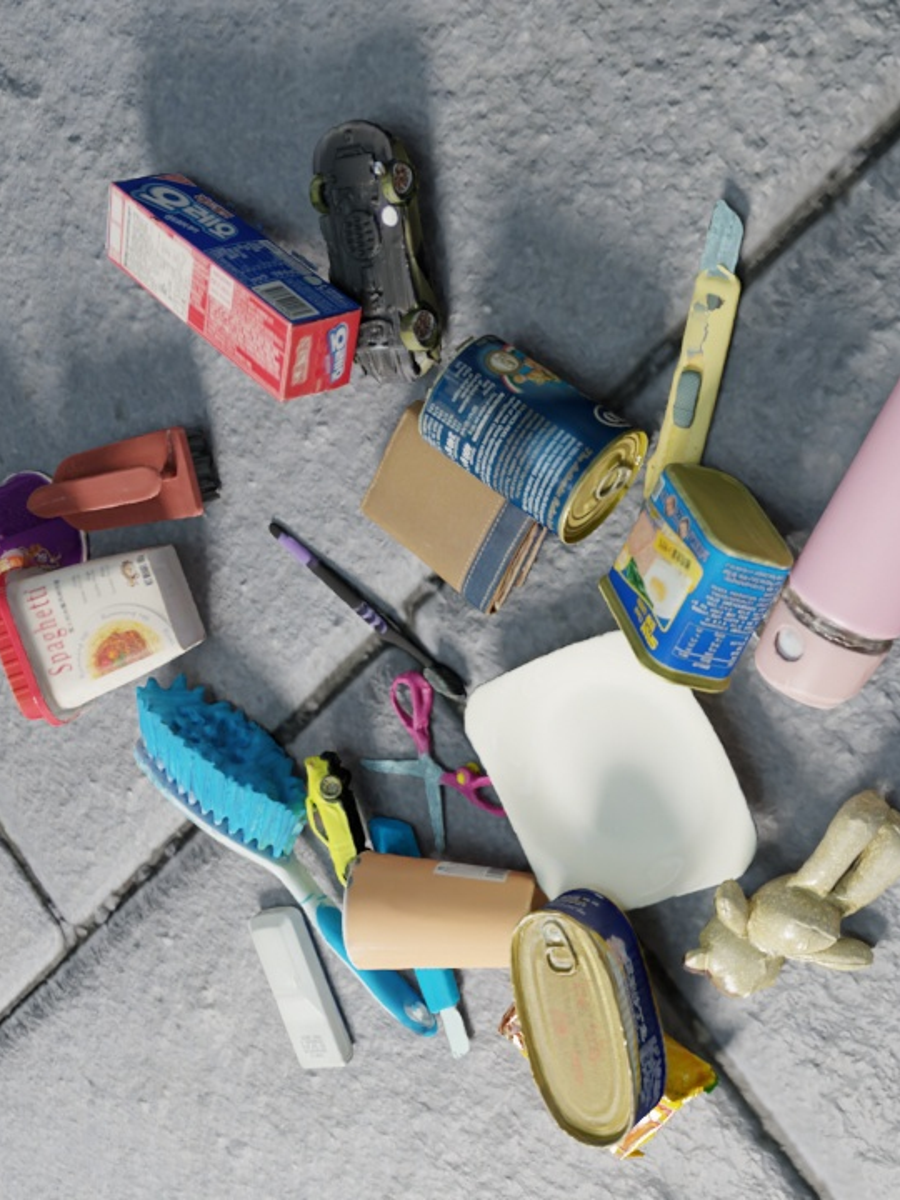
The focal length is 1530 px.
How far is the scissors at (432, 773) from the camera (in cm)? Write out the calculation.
Edges: (413, 670), (499, 817)
Real size across the view ≈ 11.3 cm
Apparent size = √((499 - 413)² + (817 - 670)²) = 170 px
Depth = focal length × real size / apparent size = 1530 × 11.3 / 170 = 101.7 cm
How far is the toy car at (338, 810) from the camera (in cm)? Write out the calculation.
Edges: (307, 757), (349, 885)
Real size across the view ≈ 9.3 cm
Apparent size = √((349 - 307)² + (885 - 757)²) = 135 px
Depth = focal length × real size / apparent size = 1530 × 9.3 / 135 = 105.4 cm
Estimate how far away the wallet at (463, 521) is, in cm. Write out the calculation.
Edges: (385, 450), (526, 578)
Real size across the view ≈ 11.7 cm
Apparent size = √((526 - 385)² + (578 - 450)²) = 190 px
Depth = focal length × real size / apparent size = 1530 × 11.7 / 190 = 94.2 cm
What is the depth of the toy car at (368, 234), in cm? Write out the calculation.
Edges: (353, 119), (400, 381)
Real size across the view ≈ 16.0 cm
Apparent size = √((400 - 353)² + (381 - 119)²) = 266 px
Depth = focal length × real size / apparent size = 1530 × 16.0 / 266 = 92.0 cm
